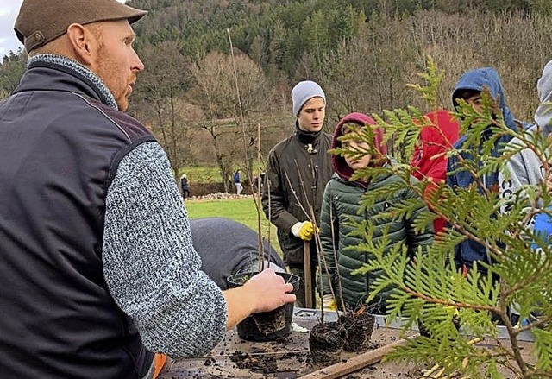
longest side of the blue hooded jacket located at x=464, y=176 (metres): 0.7
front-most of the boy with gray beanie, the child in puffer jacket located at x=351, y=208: child in puffer jacket
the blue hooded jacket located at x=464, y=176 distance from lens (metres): 3.4
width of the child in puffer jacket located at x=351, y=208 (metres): 0.4
